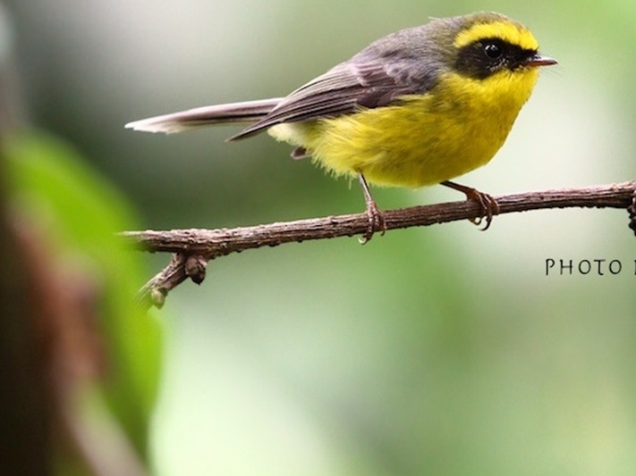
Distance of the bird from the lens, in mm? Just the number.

442

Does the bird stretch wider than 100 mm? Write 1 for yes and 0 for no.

0

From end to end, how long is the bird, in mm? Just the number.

108

